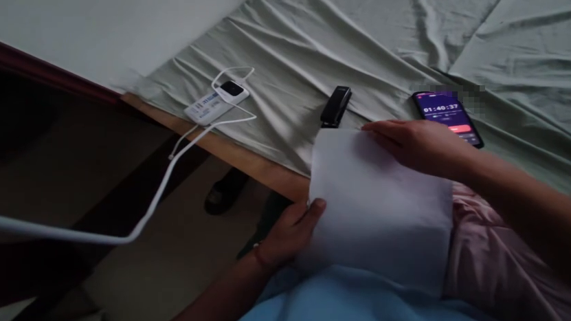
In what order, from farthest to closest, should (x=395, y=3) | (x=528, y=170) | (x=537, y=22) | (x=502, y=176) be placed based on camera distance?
(x=395, y=3)
(x=537, y=22)
(x=528, y=170)
(x=502, y=176)

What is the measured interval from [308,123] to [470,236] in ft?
1.17

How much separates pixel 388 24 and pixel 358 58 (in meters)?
0.17

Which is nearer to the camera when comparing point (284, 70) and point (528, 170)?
point (528, 170)

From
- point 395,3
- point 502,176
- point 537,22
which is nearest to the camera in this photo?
point 502,176

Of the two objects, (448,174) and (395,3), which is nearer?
(448,174)

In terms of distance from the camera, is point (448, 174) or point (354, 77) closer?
point (448, 174)

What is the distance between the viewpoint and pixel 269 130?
470 mm

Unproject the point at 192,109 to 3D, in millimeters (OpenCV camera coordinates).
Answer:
(-211, -155, 512)

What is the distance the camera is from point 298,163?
0.42 metres

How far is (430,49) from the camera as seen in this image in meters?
0.40

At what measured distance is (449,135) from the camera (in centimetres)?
21.5

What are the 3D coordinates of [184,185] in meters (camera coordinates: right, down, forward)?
(-0.454, 0.142, 1.101)

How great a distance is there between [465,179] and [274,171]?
0.31 metres

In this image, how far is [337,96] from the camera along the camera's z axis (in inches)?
15.58

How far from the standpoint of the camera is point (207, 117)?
19.57 inches

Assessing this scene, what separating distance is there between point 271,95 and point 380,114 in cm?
25.3

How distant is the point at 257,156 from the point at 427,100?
1.223ft

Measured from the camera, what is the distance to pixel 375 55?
1.432 feet

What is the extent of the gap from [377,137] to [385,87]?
23.4 cm

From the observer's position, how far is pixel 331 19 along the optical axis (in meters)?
0.51

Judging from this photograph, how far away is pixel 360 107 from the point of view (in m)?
0.42

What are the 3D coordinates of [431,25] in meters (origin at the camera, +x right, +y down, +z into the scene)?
(0.344, -0.420, 0.412)
